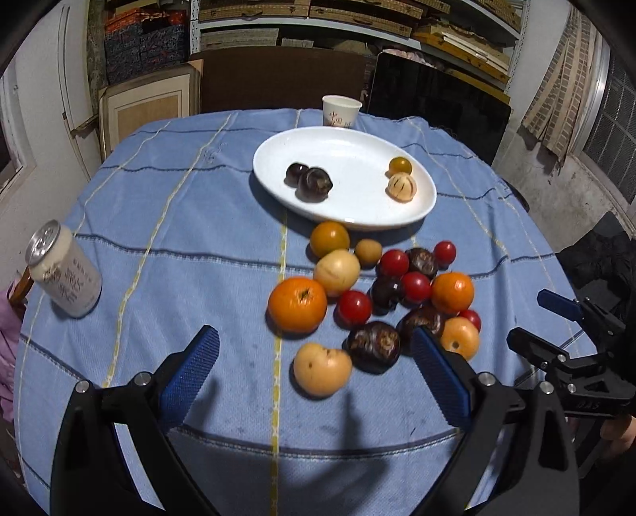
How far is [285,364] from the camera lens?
180 mm

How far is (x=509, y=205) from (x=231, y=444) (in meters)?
0.579

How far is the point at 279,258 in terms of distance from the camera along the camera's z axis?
0.241 meters

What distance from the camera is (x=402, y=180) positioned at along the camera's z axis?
0.972 ft

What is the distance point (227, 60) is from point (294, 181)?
1.097 metres

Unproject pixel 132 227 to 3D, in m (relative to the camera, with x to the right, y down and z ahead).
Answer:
(-0.224, -0.042, 0.239)

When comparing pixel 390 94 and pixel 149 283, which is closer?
pixel 149 283

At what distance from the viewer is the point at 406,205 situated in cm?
31.0

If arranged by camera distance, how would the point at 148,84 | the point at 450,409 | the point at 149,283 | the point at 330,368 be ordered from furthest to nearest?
the point at 148,84, the point at 149,283, the point at 330,368, the point at 450,409

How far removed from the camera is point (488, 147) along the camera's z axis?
46.30 inches

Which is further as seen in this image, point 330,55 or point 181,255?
point 330,55

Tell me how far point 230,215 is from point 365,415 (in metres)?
0.248

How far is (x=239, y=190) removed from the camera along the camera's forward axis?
0.297 m

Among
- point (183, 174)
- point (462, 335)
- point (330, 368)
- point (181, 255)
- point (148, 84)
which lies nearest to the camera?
point (330, 368)

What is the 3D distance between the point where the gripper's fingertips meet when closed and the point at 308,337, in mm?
72

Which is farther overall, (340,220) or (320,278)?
(340,220)

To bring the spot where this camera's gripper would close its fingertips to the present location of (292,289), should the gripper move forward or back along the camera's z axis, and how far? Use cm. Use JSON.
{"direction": "forward", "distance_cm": 4.8}

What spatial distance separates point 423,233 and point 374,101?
1.077 m

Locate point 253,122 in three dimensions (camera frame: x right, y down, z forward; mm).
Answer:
(-128, -297, 448)

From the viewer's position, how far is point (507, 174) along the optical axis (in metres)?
1.214

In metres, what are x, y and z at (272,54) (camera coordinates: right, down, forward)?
(-0.198, -0.998, 0.849)

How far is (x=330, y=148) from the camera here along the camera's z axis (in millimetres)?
381

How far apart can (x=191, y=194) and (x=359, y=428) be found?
32.3 centimetres

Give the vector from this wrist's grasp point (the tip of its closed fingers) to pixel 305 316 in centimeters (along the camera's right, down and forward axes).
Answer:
(-0.6, 0.6, 4.5)

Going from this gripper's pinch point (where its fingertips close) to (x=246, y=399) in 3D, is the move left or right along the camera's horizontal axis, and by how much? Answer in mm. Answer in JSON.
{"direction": "left", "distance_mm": 50}

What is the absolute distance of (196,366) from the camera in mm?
85

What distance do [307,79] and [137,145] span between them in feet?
3.157
